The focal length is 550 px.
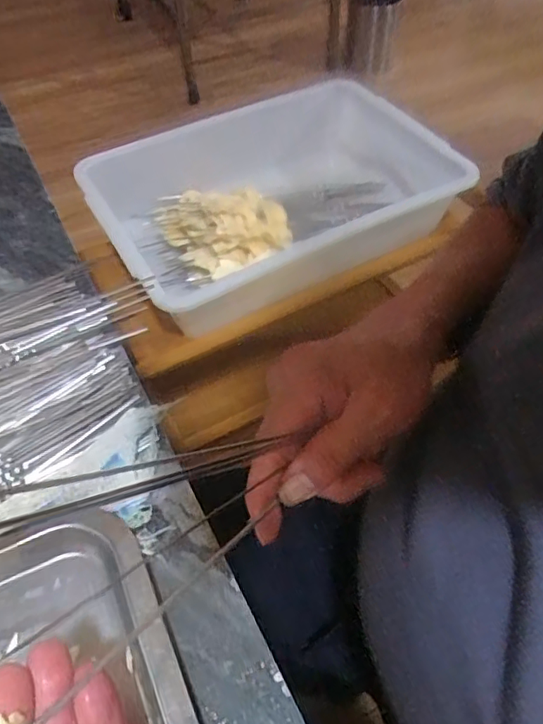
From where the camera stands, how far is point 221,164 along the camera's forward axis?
73.6 cm

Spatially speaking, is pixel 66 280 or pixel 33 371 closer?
pixel 33 371

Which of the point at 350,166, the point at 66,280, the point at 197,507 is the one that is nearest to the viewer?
the point at 197,507

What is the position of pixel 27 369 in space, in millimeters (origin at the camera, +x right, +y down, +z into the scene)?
(-168, 5, 379)

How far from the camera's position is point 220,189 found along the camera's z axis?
73.6cm

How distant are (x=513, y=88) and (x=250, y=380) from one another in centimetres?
183.9

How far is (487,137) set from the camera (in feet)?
6.431

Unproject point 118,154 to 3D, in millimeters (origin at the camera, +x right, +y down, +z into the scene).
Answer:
(-186, -252, 669)

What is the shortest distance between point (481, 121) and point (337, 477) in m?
2.067

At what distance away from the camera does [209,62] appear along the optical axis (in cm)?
201.3

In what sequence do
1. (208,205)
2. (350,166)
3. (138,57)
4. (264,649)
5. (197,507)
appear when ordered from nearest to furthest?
(264,649) → (197,507) → (208,205) → (350,166) → (138,57)

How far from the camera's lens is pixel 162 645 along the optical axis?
10.60 inches

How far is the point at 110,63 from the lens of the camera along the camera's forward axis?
7.756ft

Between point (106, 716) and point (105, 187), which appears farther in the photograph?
point (105, 187)

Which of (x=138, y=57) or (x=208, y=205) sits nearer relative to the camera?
(x=208, y=205)

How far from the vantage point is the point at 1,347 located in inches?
15.59

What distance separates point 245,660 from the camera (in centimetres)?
27.8

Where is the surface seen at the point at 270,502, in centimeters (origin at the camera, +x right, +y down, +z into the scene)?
(-0.1, 7.4, 29.0)

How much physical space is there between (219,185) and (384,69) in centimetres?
164.4

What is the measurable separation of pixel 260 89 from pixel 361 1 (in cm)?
44.8

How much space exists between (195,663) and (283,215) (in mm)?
504

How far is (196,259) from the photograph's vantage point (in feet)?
2.086

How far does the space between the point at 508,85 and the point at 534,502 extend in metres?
2.186
